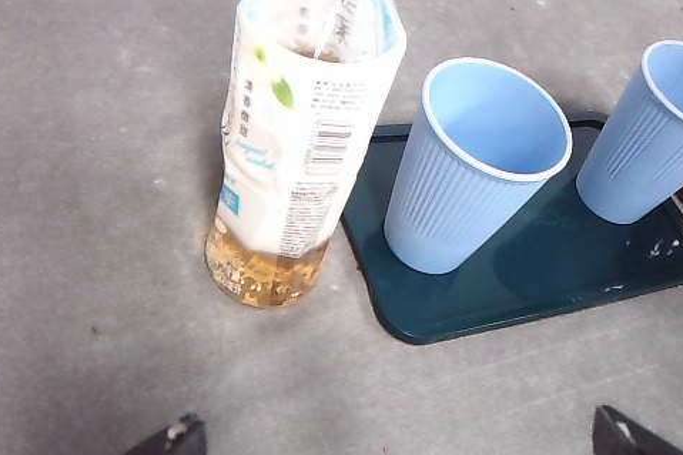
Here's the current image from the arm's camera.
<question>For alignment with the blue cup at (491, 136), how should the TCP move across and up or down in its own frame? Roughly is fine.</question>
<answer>right 51 millimetres / up 14 millimetres</answer>
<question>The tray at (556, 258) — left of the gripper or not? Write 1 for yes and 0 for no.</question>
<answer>0</answer>
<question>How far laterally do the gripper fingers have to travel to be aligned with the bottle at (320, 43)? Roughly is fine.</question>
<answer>left 29 millimetres</answer>
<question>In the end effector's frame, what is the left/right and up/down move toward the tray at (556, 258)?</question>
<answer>right 104 millimetres / down 73 millimetres</answer>
